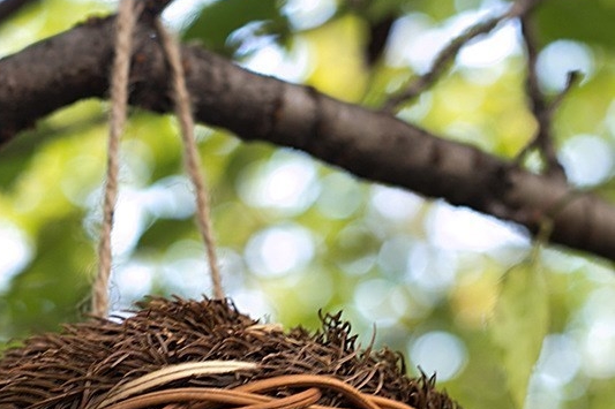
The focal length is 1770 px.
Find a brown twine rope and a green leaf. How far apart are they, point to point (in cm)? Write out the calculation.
Brown twine rope: at (117, 142), depth ≈ 43.6 cm
Green leaf: at (520, 324), depth ≈ 48.2 cm
Difference in the image plane ≈ 11.6 cm
Depth difference = 48.2 - 43.6 = 4.6 cm
Straight-line distance = √(difference in the image plane² + depth difference²) = √(11.6² + 4.6²) = 12.5 cm
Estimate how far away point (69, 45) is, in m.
0.48
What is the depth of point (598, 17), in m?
0.55
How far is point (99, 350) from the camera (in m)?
0.38
